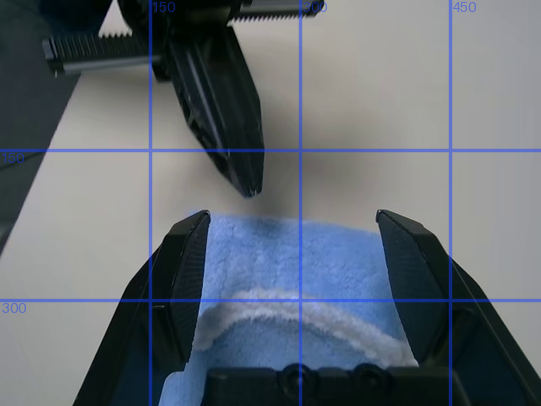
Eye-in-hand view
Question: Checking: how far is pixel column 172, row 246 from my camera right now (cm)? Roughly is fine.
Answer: 10 centimetres.

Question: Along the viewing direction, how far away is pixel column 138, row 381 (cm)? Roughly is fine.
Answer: 8 centimetres.

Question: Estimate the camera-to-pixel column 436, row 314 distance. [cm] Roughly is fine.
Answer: 8 centimetres.

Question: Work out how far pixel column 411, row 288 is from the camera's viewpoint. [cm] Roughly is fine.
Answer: 10 centimetres.

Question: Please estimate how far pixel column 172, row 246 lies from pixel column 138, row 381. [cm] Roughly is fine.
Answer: 4 centimetres.

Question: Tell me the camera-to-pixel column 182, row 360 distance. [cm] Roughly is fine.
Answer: 10 centimetres.

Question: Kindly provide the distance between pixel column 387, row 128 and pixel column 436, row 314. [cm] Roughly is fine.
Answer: 19 centimetres.

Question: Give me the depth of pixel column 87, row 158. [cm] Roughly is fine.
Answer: 22 centimetres.

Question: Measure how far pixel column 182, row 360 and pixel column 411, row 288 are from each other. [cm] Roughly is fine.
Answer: 7 centimetres.

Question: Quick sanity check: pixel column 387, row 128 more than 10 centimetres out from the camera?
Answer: Yes.

